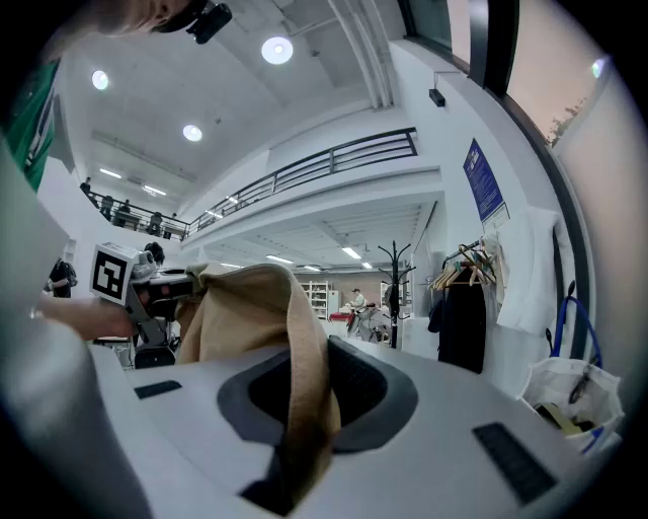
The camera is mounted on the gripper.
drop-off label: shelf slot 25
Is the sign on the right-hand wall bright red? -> No, it's blue.
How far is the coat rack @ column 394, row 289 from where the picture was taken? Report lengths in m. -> 1.31 m.
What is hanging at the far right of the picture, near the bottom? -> It is a white bag with blue handles.
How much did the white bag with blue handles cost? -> I can't tell the bag's price from a photo.
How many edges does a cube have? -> A cube has twelve edges.
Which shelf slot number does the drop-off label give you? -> Shelf slot 25.
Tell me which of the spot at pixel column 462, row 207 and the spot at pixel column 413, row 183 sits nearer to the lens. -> The spot at pixel column 462, row 207.
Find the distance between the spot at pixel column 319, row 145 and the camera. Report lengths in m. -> 2.72 m.
